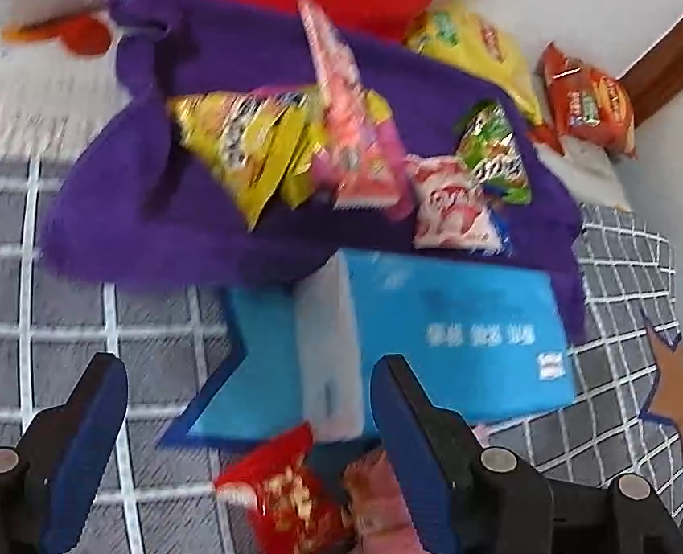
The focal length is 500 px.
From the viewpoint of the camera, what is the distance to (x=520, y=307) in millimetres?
271

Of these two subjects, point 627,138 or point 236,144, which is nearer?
point 236,144

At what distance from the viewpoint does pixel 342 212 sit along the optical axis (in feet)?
0.958

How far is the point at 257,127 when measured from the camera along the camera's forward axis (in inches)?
9.54

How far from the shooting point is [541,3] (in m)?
0.489

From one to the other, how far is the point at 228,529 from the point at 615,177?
621 mm

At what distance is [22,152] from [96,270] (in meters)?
0.090

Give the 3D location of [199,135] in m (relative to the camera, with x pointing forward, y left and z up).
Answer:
(0.253, 0.076, 0.077)

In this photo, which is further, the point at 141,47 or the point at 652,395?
the point at 652,395

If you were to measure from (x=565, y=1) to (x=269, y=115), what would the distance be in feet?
1.541

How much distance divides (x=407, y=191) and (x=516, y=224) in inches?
6.18

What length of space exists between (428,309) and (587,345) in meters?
0.231

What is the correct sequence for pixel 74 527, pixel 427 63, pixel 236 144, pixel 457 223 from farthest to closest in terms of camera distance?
pixel 427 63 > pixel 457 223 > pixel 236 144 > pixel 74 527

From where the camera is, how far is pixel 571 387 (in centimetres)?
27.4

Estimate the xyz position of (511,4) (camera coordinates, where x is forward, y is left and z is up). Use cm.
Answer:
(48.7, -21.0, 30.3)

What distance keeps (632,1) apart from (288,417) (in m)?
0.638

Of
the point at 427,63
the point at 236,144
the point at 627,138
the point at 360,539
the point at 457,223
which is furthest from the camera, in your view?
the point at 627,138

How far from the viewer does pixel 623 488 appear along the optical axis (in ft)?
0.245

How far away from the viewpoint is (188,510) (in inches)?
7.88

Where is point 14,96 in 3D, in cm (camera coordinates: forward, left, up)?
(23.7, 19.4, 10.8)

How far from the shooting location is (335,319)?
0.761 feet

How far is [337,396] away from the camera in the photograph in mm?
222

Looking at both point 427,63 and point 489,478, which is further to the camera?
point 427,63
